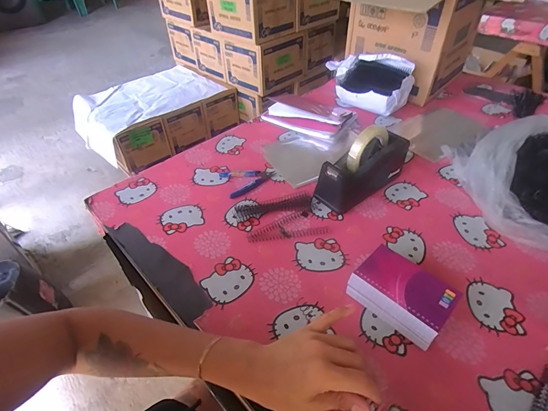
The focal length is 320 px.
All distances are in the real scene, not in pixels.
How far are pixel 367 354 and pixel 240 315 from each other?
0.618 ft

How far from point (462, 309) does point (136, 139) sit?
1884 mm

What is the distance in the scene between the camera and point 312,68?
245.7 centimetres

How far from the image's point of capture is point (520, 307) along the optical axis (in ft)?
1.59

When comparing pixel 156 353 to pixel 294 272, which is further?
pixel 294 272

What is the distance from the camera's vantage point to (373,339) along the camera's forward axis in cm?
45.4

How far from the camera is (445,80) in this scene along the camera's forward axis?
1.03 m

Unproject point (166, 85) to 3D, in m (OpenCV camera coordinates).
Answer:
(-0.793, -0.883, 2.363)

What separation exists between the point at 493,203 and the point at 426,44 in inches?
20.74

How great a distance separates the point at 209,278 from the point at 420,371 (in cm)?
33.3

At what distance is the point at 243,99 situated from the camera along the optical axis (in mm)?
2310

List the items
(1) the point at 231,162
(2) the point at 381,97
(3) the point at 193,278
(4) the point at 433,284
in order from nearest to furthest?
1. (4) the point at 433,284
2. (3) the point at 193,278
3. (1) the point at 231,162
4. (2) the point at 381,97

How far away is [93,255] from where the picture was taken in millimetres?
1723

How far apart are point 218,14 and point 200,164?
5.837 ft

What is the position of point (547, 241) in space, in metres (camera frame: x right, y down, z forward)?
(0.442, 0.058, 0.517)

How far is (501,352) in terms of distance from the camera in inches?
17.25

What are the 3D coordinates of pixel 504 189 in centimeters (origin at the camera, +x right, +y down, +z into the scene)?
(43.6, -3.0, 60.5)

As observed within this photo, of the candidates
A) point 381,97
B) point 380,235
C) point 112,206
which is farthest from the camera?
point 381,97

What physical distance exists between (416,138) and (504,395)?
647 millimetres

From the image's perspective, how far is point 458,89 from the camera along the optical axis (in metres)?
1.09

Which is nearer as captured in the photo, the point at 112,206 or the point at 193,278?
the point at 193,278

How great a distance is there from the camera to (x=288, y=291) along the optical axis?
51.3 cm

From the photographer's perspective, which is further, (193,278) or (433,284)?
(193,278)
